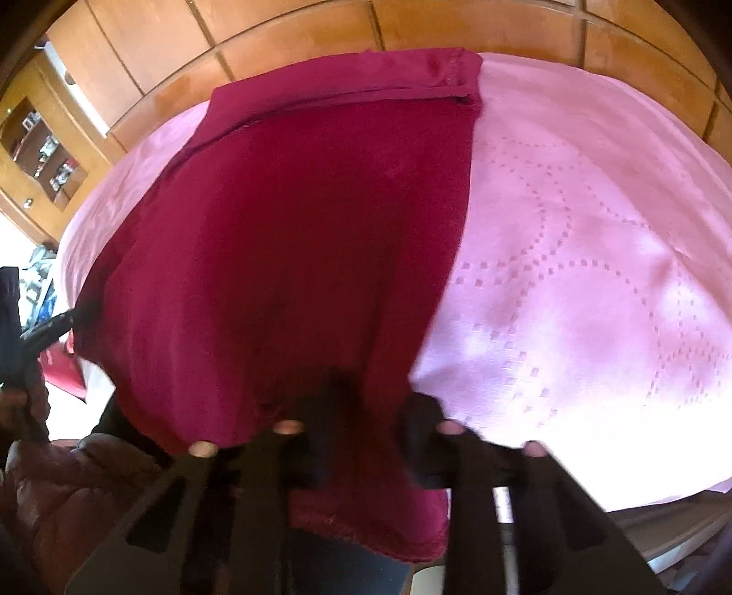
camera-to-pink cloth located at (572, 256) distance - 133 mm
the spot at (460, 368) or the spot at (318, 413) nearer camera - the spot at (318, 413)
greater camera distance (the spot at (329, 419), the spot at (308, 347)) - the spot at (308, 347)
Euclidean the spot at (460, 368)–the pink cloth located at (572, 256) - 97 mm
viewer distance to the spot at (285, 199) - 164 mm
